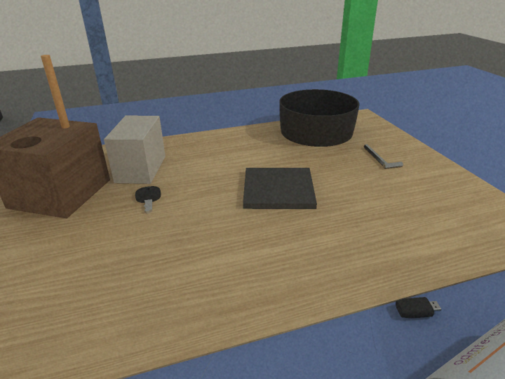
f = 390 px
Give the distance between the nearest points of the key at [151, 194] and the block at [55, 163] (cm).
4.4

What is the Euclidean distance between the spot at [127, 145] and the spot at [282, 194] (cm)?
16.7

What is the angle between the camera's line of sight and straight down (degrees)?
58

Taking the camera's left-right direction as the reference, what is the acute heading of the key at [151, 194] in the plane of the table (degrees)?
78

